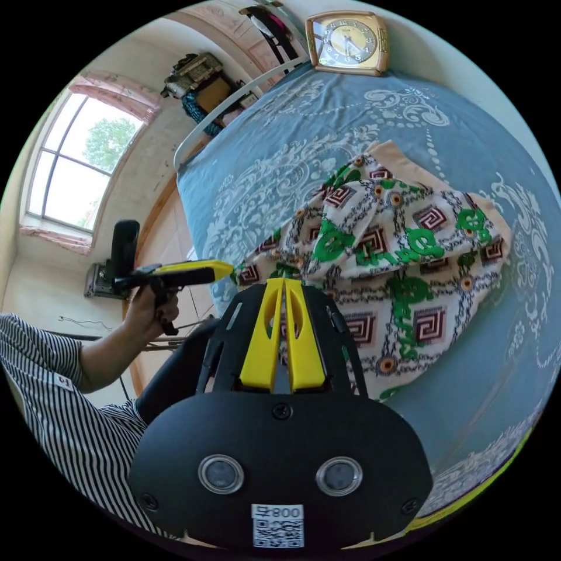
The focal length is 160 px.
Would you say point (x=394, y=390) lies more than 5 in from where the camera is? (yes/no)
Yes.
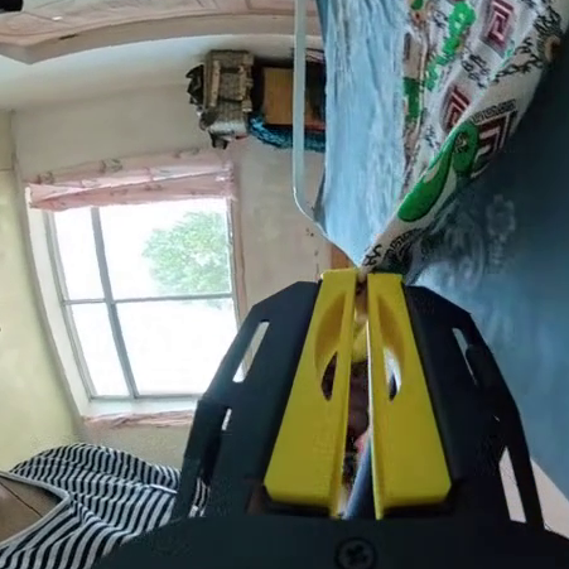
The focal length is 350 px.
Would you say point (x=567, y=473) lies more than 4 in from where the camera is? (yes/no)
Yes.
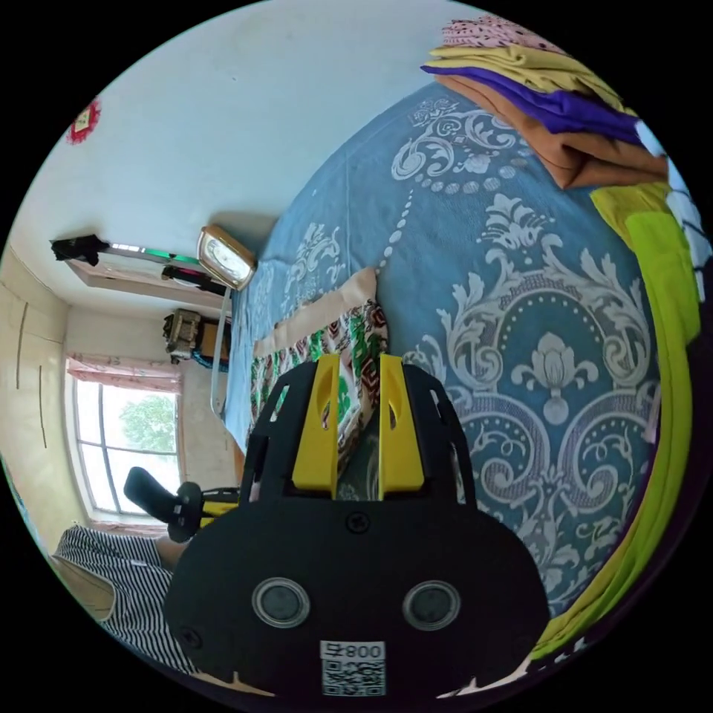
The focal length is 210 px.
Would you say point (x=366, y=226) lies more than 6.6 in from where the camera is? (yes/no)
Yes.
